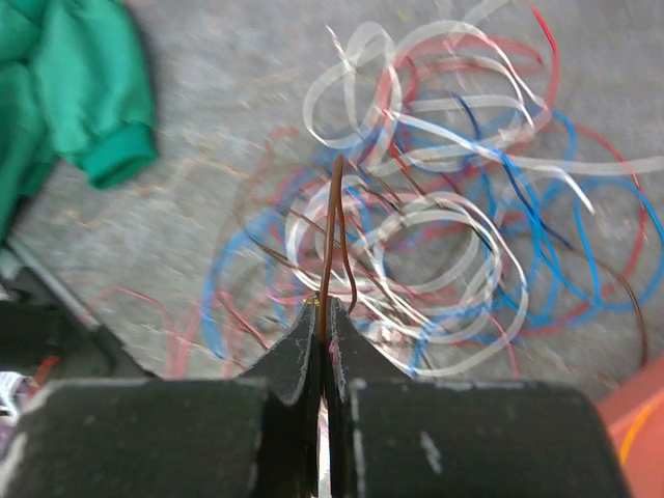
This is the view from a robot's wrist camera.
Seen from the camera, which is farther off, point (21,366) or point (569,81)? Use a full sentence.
Checking point (21,366) against point (569,81), the farther from the camera turns out to be point (21,366).
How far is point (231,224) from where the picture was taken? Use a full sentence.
The image puts point (231,224) at a depth of 0.342 meters.
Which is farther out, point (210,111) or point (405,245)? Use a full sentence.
Between point (210,111) and point (405,245), the more distant from the lens is point (210,111).
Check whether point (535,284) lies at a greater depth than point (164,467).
yep
